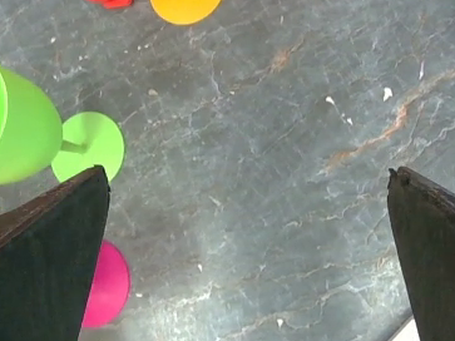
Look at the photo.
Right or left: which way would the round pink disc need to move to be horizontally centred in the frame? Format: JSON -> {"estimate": "right"}
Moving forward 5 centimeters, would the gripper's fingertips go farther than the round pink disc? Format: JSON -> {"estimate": false}
